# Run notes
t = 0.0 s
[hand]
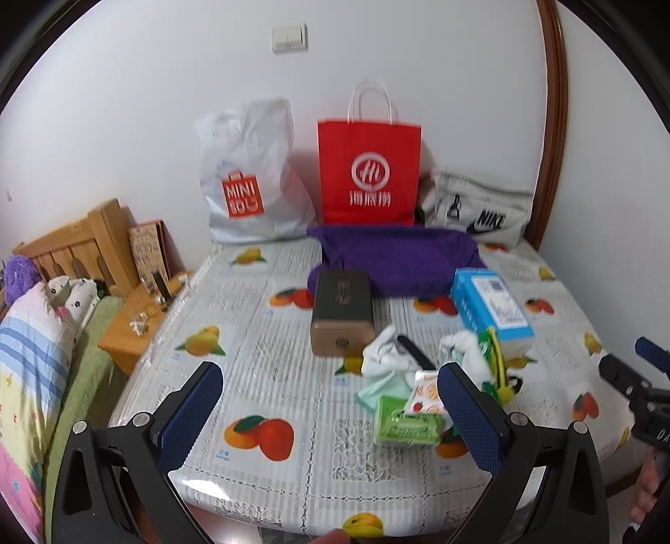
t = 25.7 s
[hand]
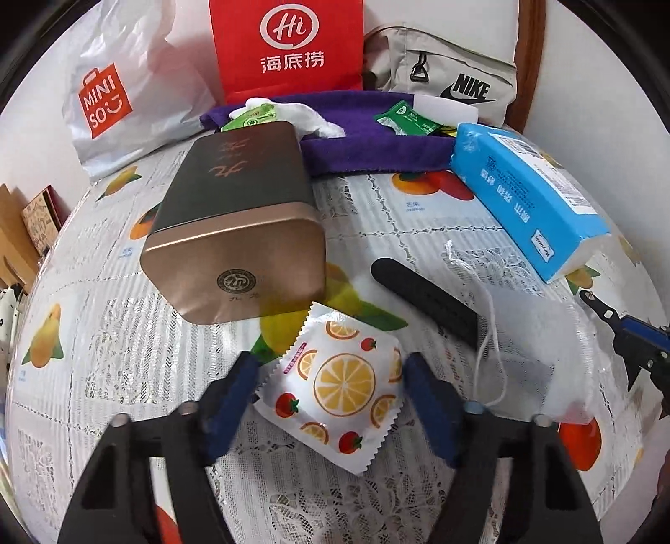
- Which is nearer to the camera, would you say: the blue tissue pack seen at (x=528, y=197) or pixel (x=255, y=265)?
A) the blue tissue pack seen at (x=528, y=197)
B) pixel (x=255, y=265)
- B)
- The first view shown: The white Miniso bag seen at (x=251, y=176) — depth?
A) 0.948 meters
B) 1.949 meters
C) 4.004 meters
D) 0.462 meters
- D)
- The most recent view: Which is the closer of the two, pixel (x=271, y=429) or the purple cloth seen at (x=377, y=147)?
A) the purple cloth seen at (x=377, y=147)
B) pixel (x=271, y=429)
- B)
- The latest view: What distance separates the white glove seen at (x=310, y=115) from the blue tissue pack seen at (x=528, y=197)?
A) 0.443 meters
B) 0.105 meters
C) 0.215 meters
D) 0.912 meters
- C)
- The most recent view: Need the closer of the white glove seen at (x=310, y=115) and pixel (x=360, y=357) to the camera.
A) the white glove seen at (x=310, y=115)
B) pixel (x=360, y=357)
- B)
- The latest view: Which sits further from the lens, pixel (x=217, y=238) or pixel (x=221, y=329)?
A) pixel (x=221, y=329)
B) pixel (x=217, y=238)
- A)
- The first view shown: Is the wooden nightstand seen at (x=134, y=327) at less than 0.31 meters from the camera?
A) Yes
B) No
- B)
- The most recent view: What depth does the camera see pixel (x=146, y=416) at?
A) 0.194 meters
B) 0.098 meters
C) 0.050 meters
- B)
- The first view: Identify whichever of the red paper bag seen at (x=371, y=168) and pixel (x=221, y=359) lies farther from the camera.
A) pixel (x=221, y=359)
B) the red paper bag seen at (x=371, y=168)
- B)
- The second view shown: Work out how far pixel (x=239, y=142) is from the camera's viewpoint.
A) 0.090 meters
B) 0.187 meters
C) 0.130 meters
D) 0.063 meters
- C)
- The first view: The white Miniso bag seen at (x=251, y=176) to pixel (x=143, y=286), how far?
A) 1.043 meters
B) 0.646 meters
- B)
